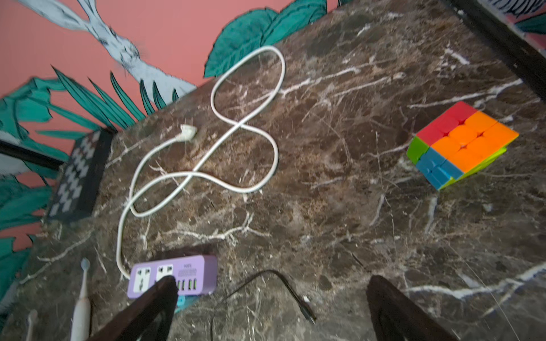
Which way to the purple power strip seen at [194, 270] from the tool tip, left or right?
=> To reach the purple power strip, the hand has to go left.
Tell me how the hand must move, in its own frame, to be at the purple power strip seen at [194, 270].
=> Using the gripper's own axes, the move from the fingertips to the purple power strip seen at [194, 270] is 11.5 cm left, 15.7 cm down and 13.2 cm forward.
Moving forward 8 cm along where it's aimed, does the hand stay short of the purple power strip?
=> yes
